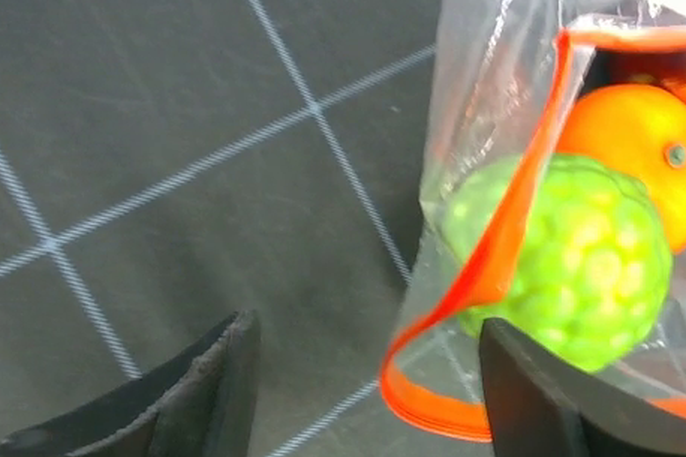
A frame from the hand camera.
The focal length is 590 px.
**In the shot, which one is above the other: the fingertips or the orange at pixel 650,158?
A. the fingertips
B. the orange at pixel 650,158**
B. the orange at pixel 650,158

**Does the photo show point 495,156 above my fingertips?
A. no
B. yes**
B. yes

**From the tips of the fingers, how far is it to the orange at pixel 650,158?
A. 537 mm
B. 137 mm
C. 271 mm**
B. 137 mm

